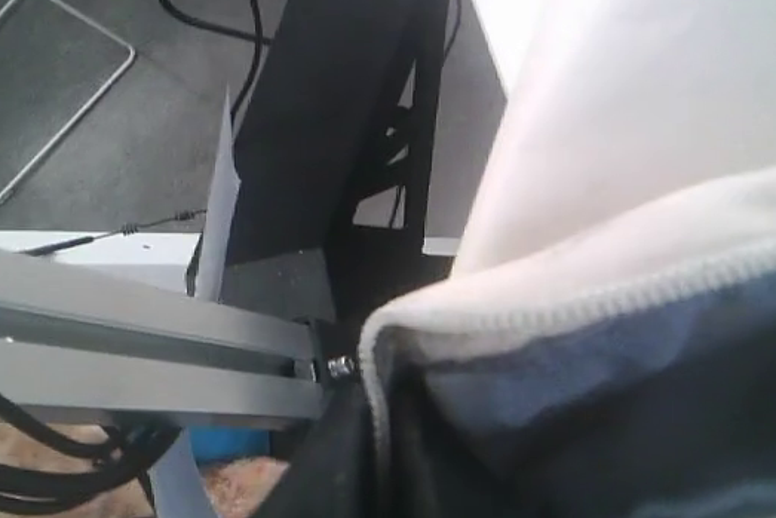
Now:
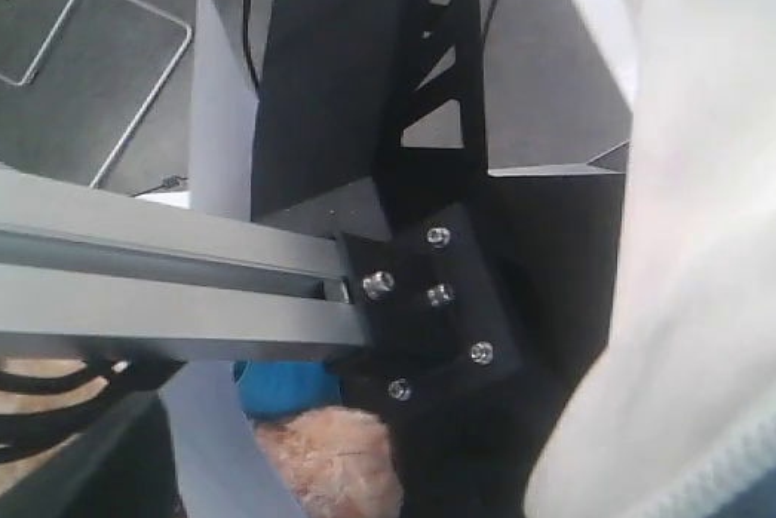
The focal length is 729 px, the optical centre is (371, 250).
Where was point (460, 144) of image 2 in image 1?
[402, 225]
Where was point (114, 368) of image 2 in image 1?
[129, 437]
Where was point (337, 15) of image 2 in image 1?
[311, 104]
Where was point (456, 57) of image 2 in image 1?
[408, 151]
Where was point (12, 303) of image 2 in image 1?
[80, 379]
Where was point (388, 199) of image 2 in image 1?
[334, 270]
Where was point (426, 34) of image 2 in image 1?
[390, 131]
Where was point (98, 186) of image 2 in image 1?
[12, 193]
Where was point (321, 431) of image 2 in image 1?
[251, 480]
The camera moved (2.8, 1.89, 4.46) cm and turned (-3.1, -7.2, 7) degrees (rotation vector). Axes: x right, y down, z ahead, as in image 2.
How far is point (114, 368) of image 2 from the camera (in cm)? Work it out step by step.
In image 1: (129, 437)
Lens distortion: small
Without the rotation = (129, 437) rotated by (3.1, 7.2, -7) degrees = (250, 412)
Parallax in x = 250 - 114 = 136 px
Pixels from centre = 250 - 371 = -121 px
Depth = (focal length * move right - pixels from centre * move ahead) / parallax = (729 * 2.8 - (-121) * 4.46) / 136 = (2041.2 - (-539.66)) / 136 = 2580.86 / 136 = 19.0 cm
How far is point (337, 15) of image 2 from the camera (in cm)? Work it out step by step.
In image 1: (311, 104)
Lens distortion: small
Without the rotation = (311, 104) rotated by (3.1, 7.2, -7) degrees = (382, 66)
Parallax in y = 66 - 15 = 51 px
Pixels from centre = 66 - 250 = -184 px
Depth = (focal length * move down - pixels from centre * move ahead) / parallax = (729 * 1.89 - (-184) * 4.46) / 51 = (1377.81 - (-820.64)) / 51 = 2198.45 / 51 = 43.1 cm
